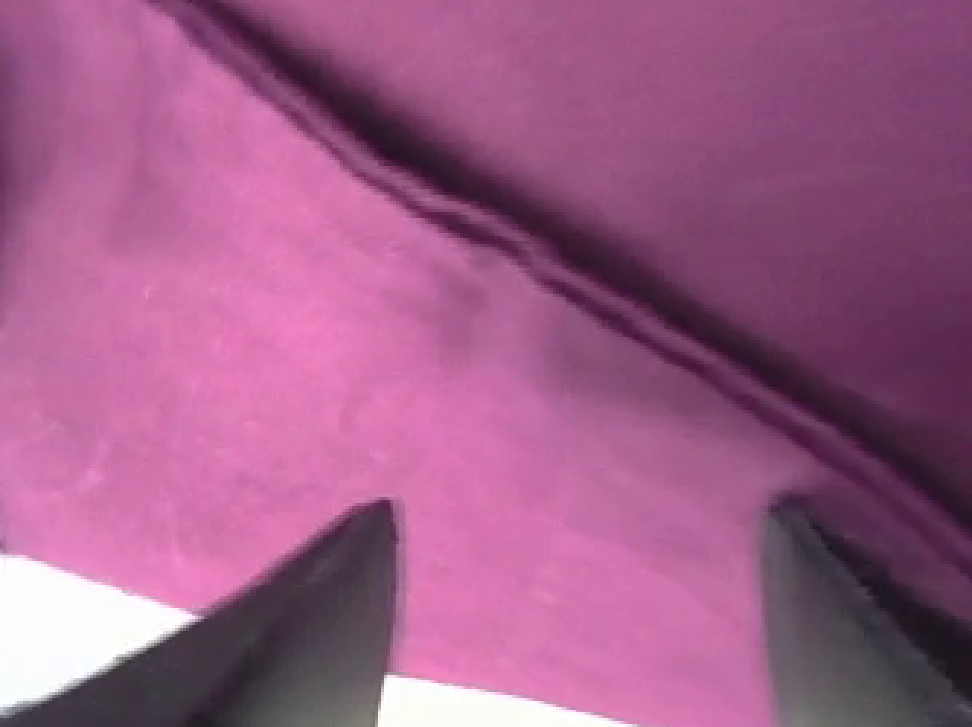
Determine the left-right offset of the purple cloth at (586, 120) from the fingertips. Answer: Right: 0.001 m.
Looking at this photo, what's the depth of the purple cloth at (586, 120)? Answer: Around 0.129 m.
